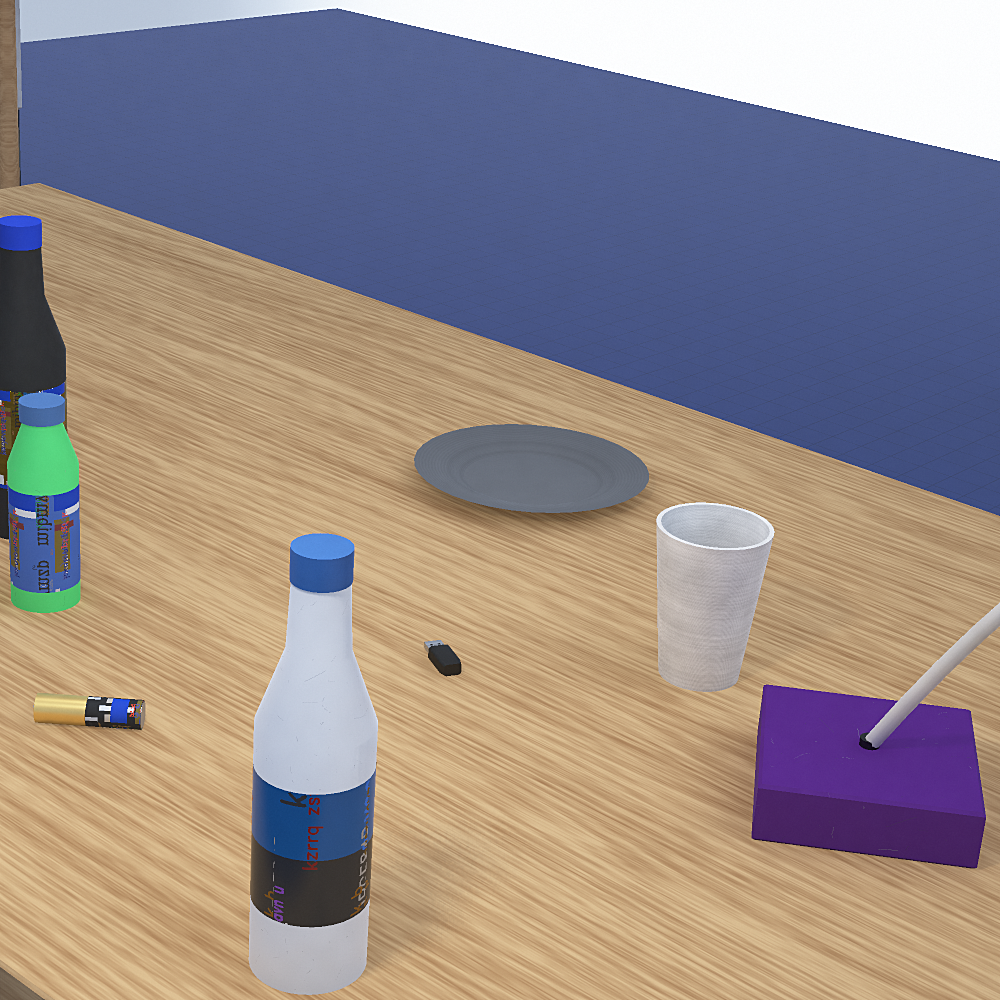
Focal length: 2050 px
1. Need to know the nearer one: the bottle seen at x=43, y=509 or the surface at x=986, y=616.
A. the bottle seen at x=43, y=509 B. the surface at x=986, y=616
B
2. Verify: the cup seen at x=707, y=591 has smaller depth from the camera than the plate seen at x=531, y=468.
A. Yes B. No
A
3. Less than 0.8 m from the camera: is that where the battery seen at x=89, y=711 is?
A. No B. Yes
A
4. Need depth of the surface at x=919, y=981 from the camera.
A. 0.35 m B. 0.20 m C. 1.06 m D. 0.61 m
C
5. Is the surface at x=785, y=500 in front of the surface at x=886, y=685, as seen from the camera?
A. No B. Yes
A
